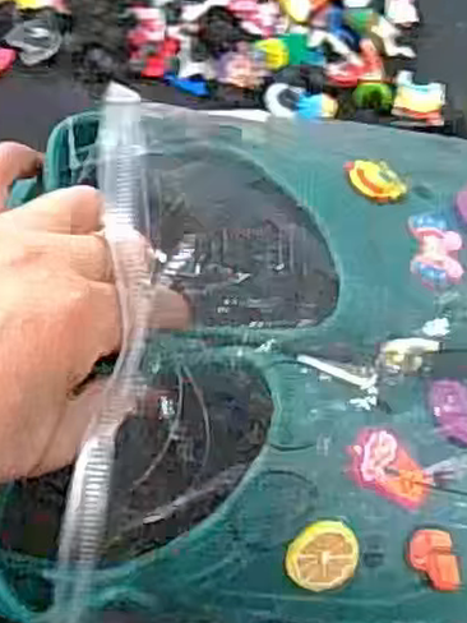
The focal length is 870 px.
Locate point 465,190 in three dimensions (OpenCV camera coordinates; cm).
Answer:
(9.5, -5.0, 35.7)

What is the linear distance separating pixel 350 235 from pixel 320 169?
0.03 m

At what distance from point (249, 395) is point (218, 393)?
0.01 m

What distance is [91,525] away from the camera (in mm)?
274

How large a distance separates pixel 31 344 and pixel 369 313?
0.391 ft

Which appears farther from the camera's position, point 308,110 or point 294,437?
point 308,110

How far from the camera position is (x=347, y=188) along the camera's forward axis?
336mm

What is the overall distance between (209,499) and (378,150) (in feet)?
0.55

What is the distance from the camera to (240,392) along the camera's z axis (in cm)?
28.8

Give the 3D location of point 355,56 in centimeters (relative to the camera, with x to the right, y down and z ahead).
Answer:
(7.0, -14.6, 49.7)

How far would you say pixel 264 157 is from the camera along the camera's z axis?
12.86 inches

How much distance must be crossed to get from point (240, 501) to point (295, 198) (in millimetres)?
111

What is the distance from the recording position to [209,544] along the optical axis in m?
0.29

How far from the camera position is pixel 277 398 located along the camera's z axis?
0.942ft

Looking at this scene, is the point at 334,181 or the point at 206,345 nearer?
the point at 206,345

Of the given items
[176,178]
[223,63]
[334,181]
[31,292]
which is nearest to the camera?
[31,292]

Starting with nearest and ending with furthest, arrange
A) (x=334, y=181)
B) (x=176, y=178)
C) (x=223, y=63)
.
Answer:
(x=176, y=178) < (x=334, y=181) < (x=223, y=63)

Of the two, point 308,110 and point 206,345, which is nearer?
point 206,345

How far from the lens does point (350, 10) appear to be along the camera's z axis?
1.669ft

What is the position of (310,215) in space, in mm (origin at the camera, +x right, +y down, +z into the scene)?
(28, -35, 318)

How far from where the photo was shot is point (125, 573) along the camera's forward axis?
0.939ft

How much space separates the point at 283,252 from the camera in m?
0.31

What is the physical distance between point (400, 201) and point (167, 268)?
0.10 m
